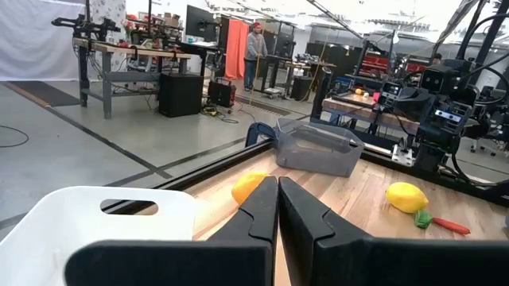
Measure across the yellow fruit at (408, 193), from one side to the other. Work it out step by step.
Physical size ≈ 5.3 cm
Opposite edges: (400, 209), (413, 185)
Size in the image = √((413 − 400)² + (209 − 185)²) = 27 px
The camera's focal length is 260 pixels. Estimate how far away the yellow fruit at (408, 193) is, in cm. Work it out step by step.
Distance from the camera = focal length × physical size ÷ size in the image = 260 × 5.3 ÷ 27 = 51.0 cm
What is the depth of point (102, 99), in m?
3.204
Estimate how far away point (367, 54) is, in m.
3.526
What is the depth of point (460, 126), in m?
0.478
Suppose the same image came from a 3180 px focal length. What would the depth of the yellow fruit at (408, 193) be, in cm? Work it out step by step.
Distance from the camera = focal length × physical size ÷ size in the image = 3180 × 5.3 ÷ 27 = 624.2 cm
